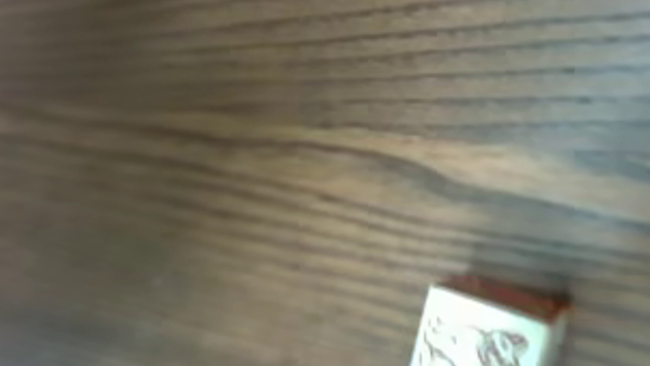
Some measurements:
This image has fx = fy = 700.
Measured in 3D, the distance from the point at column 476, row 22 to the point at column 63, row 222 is 16.0 cm.
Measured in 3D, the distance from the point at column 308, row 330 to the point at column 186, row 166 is 6.7 cm.
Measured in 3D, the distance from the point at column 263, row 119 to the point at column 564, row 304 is 10.6 cm.
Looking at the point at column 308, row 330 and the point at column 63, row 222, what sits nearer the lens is the point at column 308, row 330.
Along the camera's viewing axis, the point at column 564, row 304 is 17.3 cm out.
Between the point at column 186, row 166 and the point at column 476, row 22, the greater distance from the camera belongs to the point at column 186, row 166.
